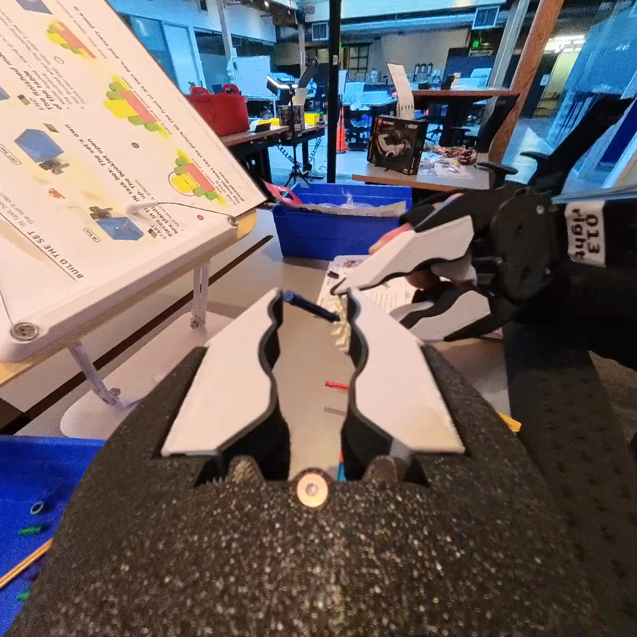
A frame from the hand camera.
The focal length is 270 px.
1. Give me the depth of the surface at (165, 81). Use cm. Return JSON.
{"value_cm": 31.2}
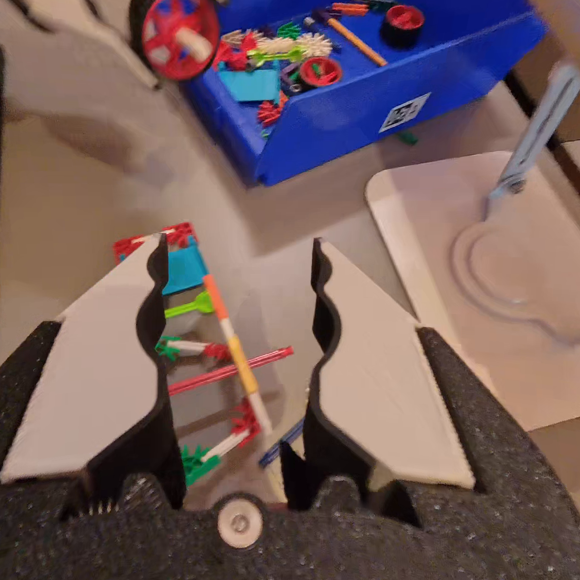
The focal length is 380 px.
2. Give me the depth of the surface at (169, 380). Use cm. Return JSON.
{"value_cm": 25.7}
